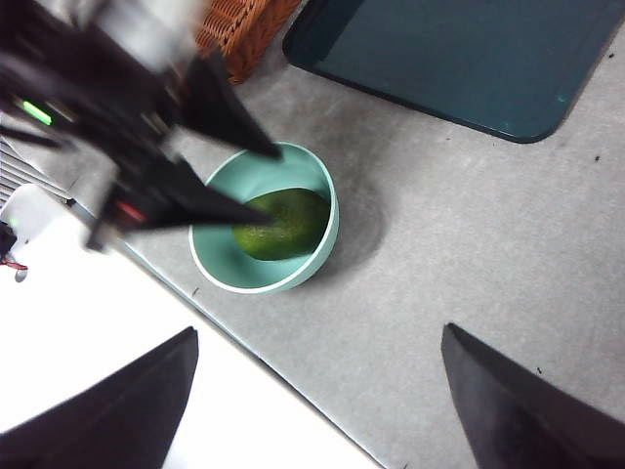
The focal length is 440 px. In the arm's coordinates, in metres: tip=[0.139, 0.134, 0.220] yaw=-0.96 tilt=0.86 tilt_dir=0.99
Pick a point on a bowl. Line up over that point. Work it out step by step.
Bowl: pixel (221, 253)
Going straight down, the gripper lands at: (438, 389)
Offset right in the picture ≈ -0.152 m
Offset up in the picture ≈ 0.102 m
Picture right, in the arm's axes = (cos(yaw), sin(yaw)) = (cos(-0.96), sin(-0.96)) = (0.574, -0.819)
Picture up, in the arm's axes = (-sin(yaw), cos(yaw)) = (0.819, 0.574)
Move = offset right * picture right + offset up * picture up = -0.152 * (0.574, -0.819) + 0.102 * (0.819, 0.574) = (-0.004, 0.183) m
Target = tip + move = (0.139, 0.134) + (-0.004, 0.183) = (0.135, 0.317) m
Distance to move = sqrt((-0.004)^2 + 0.183^2) = 0.183 m
Already lined up (within 0.02 m)? 0.183 >= 0.02, so no
